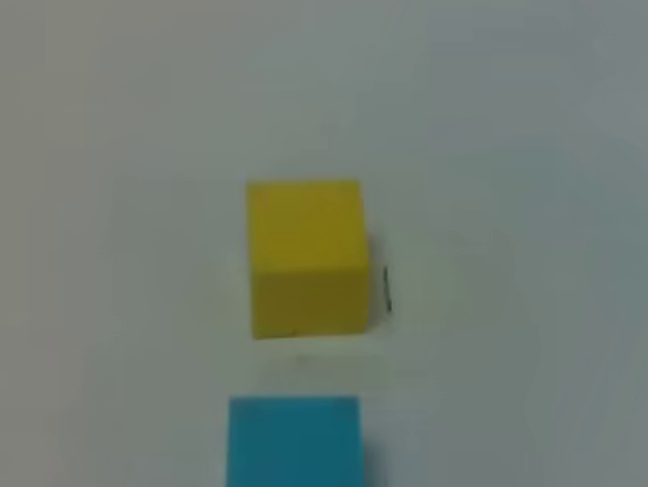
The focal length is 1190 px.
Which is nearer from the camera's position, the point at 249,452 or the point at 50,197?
the point at 249,452

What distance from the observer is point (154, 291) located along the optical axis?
0.427 metres

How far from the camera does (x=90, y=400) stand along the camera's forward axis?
1.303 ft

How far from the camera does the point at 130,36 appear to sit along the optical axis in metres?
0.513

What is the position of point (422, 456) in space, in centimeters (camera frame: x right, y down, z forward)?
(3.2, 6.9, 38.4)

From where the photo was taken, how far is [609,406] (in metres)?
0.397

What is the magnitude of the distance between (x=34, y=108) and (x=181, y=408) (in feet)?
0.504

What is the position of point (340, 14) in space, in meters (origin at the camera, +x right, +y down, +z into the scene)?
(0.008, -0.099, 0.528)

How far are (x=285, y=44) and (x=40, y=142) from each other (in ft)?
0.361

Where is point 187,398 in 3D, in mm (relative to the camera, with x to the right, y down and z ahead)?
(-45, 51, 398)

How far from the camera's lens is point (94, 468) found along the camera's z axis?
0.381 metres

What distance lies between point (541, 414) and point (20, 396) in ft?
0.560

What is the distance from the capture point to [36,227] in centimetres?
44.5

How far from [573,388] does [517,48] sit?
0.581ft

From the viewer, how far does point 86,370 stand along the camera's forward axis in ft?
1.328

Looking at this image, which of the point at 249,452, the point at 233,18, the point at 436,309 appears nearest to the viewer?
the point at 249,452

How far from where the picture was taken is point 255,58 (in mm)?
508

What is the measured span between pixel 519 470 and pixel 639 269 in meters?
0.101

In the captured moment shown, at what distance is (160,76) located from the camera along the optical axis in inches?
19.63

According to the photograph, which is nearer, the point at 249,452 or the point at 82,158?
the point at 249,452

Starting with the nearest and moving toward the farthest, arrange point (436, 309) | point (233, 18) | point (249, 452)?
point (249, 452) < point (436, 309) < point (233, 18)

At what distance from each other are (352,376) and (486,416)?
0.154ft

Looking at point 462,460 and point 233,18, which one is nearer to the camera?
point 462,460
